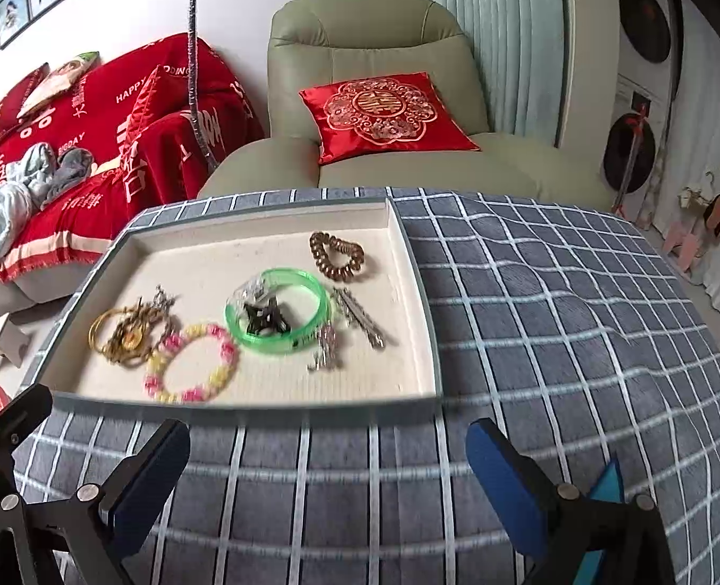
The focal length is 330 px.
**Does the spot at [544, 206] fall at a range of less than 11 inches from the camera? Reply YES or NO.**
NO

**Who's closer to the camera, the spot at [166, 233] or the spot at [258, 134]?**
the spot at [166, 233]

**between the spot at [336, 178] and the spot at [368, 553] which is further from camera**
the spot at [336, 178]

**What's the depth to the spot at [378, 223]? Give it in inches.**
~12.8 inches

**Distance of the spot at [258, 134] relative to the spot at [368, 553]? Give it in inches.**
~62.3 inches

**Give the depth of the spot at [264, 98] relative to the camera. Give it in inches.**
~52.2 inches

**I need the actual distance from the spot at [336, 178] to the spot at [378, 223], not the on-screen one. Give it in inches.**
~15.9 inches

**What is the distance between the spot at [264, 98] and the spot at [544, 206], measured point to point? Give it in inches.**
~56.0 inches

